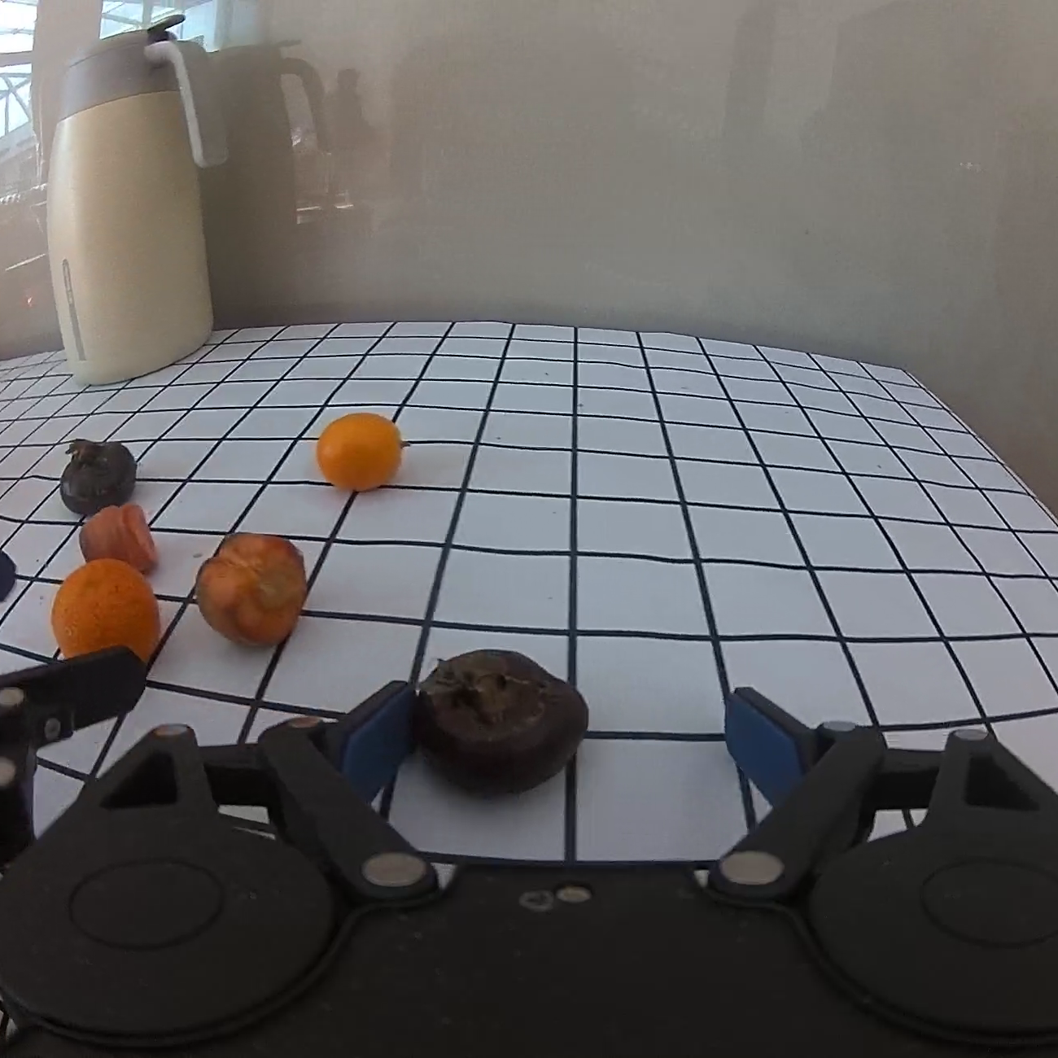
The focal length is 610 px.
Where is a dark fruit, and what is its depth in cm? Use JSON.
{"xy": [497, 725], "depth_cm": 12.2}
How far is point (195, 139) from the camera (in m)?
0.268
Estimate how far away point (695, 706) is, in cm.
17.3
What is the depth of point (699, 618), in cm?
20.3
